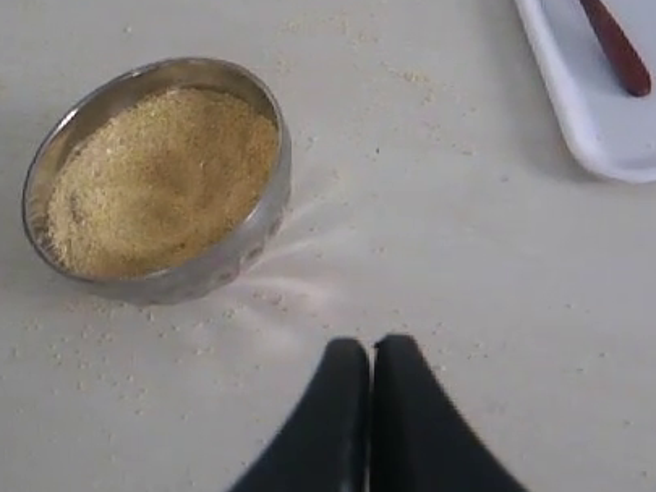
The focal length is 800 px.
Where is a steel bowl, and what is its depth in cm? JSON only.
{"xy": [219, 264], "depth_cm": 37.1}
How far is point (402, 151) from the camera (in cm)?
45.7
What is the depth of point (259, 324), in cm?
41.3
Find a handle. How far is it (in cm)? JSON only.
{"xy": [622, 54], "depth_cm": 45.0}
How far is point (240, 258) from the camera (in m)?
0.382
